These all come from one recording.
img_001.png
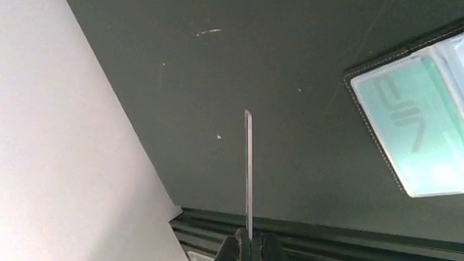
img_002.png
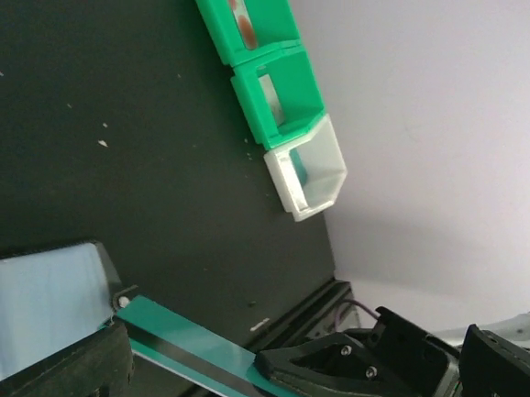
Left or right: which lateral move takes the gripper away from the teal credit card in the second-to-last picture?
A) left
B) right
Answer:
A
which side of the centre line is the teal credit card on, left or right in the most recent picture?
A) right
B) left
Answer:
B
